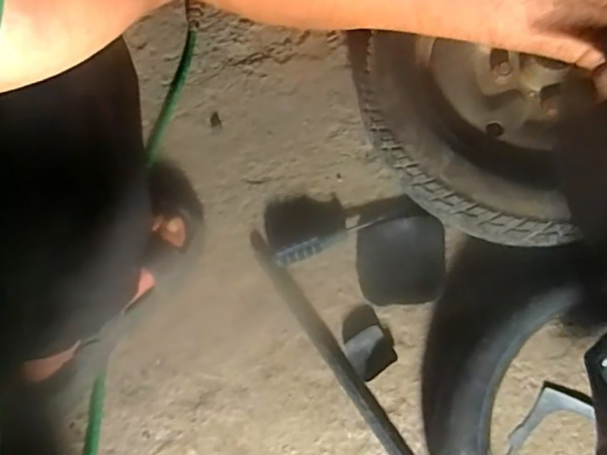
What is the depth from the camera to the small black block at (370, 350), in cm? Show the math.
Edge pixels: (351, 365), (392, 338)
Real span across the view ≈ 5.5 cm
Span in the image = sqrt((392 - 351)^2 + (365 - 338)^2) = 49 px
Focal length ≈ 550 px
Distance from the camera = focal length * real span / span in the image = 550 * 5.5 / 49 = 61.7 cm
